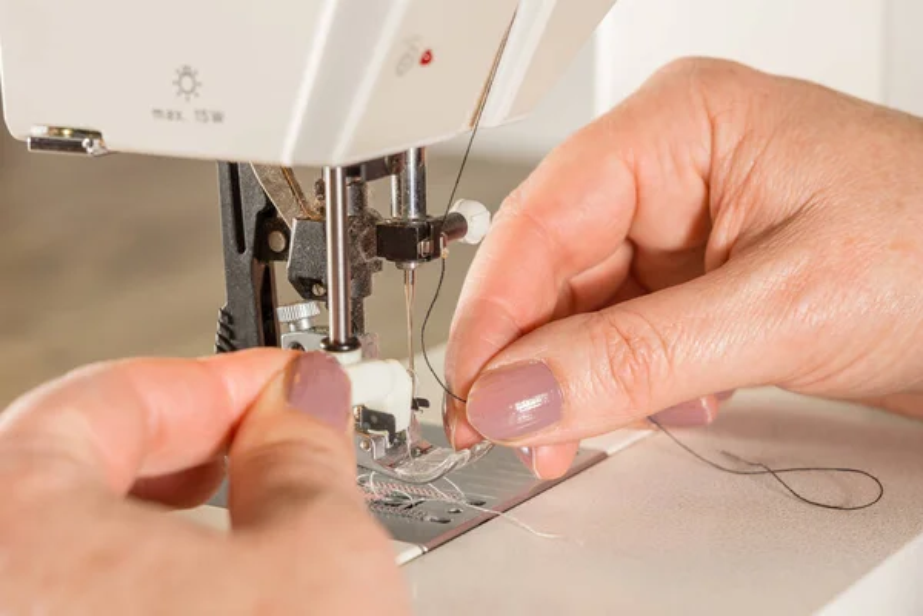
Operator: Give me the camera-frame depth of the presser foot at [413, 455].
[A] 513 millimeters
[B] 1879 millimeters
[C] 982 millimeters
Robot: [A]
